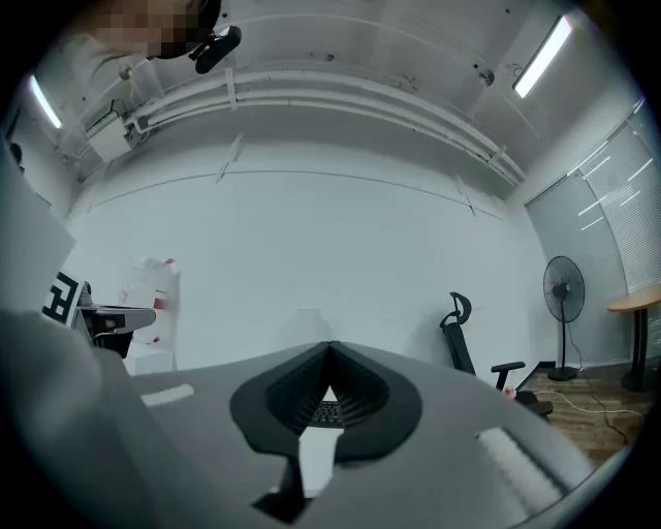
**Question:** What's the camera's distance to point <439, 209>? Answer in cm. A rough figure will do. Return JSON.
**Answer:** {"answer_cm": 129}

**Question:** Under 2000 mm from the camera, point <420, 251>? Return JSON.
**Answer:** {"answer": true}

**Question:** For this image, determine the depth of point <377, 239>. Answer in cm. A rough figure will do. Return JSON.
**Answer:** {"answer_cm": 104}

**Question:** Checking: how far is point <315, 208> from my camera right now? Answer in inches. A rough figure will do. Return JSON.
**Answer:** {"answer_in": 41}

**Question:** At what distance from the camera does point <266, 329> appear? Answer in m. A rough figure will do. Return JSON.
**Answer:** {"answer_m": 0.74}

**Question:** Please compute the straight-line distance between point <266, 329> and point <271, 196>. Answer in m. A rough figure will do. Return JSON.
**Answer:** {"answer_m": 0.88}

